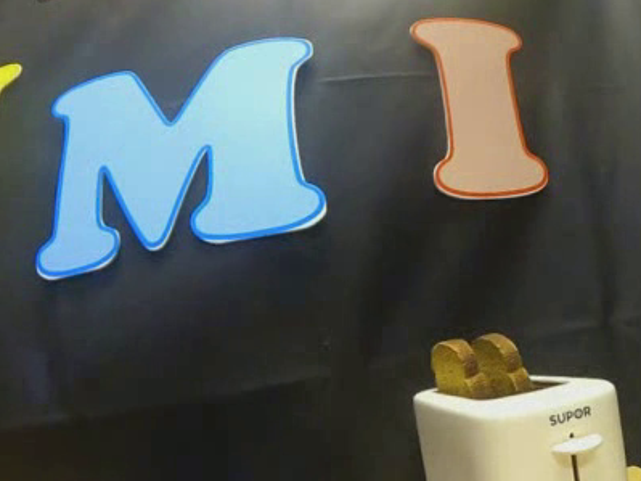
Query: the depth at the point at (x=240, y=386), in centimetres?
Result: 51.8 centimetres.
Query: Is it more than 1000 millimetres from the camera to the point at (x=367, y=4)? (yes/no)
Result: No.
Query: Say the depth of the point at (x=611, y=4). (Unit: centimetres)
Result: 67.9 centimetres.
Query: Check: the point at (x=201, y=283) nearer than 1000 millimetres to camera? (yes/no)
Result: Yes.
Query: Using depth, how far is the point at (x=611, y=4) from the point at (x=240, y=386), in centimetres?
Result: 85.1 centimetres.
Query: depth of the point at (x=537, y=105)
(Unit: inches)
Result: 25.7 inches.
